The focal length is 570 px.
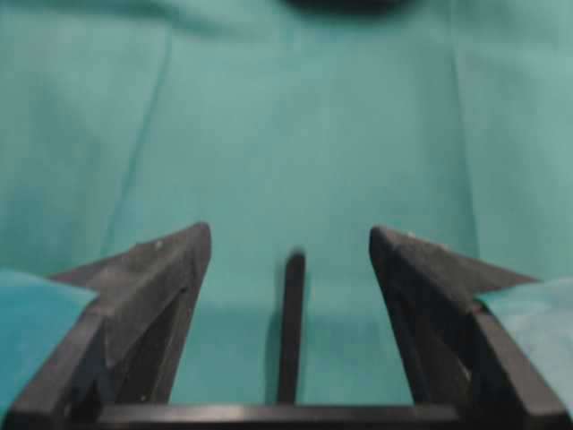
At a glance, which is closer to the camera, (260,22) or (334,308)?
(334,308)

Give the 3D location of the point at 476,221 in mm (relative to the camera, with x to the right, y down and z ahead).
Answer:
(124, 7, 356)

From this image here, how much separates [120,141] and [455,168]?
0.229m

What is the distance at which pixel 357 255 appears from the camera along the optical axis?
1.119 ft

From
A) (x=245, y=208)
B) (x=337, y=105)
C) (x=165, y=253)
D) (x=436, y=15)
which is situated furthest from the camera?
(x=436, y=15)

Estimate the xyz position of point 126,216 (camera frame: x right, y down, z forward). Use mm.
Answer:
(-94, 4, 357)

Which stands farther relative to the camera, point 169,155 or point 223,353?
point 169,155

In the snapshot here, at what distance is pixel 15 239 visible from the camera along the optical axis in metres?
0.346

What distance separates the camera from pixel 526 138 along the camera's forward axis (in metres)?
0.399

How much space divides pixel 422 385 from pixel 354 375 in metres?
0.177

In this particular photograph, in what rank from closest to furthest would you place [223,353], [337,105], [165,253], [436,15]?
1. [165,253]
2. [223,353]
3. [337,105]
4. [436,15]

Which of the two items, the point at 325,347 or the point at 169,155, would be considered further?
the point at 169,155

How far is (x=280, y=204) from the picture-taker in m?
0.363

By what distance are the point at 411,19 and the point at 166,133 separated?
9.12 inches

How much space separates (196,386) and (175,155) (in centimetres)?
16.1

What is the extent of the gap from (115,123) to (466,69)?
0.878ft

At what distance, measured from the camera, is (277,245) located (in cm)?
34.5

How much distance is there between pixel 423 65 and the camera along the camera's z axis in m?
0.444

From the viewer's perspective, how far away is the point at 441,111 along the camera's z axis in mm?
414

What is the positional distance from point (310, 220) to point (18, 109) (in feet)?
0.755

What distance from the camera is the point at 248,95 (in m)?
0.424

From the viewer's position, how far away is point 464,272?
0.336ft

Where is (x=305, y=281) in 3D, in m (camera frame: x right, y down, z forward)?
(0.016, 0.041, 0.331)
